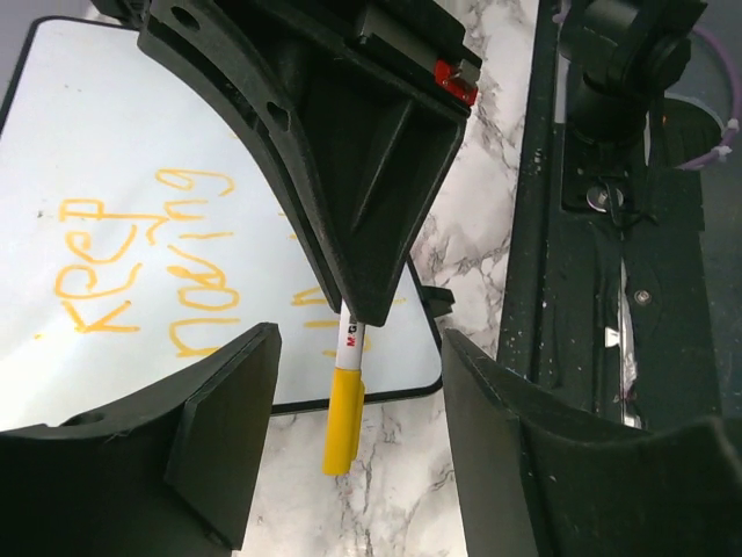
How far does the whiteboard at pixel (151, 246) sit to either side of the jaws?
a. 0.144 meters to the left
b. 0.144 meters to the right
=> a
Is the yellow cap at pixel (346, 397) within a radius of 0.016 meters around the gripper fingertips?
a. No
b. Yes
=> a
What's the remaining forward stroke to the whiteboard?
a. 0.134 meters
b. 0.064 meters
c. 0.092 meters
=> a
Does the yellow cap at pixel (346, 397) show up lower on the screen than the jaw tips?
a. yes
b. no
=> a
